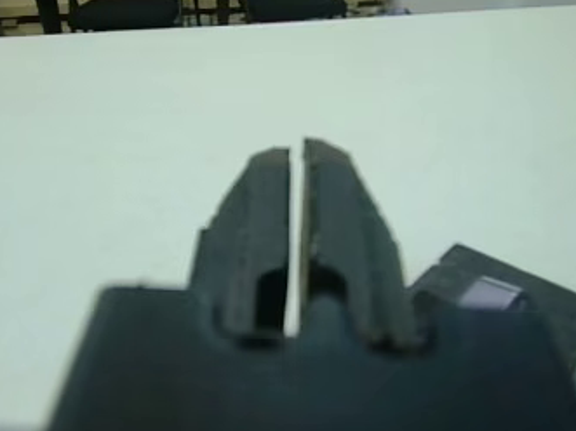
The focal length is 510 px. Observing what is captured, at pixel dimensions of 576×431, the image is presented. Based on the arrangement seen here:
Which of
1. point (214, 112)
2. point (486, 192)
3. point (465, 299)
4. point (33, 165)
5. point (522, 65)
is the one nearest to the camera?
point (465, 299)

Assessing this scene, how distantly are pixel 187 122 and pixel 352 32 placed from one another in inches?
11.82

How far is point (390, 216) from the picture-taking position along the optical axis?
26.5 cm

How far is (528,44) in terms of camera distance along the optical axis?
54.5 cm

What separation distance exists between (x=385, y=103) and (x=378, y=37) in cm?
20.7

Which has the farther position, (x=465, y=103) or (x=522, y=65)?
(x=522, y=65)

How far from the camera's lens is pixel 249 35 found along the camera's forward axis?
0.598m

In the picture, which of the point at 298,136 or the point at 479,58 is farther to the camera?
the point at 479,58

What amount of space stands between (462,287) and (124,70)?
42.0 cm

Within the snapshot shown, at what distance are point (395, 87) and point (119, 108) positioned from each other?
230mm

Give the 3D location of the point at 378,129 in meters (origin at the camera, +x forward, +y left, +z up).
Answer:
(0.363, -0.064, 0.061)

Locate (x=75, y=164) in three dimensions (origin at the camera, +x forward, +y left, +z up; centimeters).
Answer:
(32.4, 13.4, 3.3)

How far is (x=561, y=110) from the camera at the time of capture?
0.383 m

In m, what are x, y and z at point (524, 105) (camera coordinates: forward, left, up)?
(0.396, -0.184, 0.086)

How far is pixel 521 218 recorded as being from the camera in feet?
0.861

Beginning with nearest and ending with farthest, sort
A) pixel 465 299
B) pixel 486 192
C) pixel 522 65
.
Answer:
pixel 465 299 → pixel 486 192 → pixel 522 65

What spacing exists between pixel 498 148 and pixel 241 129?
0.176 m

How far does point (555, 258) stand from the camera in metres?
0.233

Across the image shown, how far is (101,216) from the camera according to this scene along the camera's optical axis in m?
0.272

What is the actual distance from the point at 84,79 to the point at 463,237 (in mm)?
381

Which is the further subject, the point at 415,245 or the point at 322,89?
the point at 322,89

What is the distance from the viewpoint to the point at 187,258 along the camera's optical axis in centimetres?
24.0

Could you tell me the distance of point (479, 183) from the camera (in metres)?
0.294
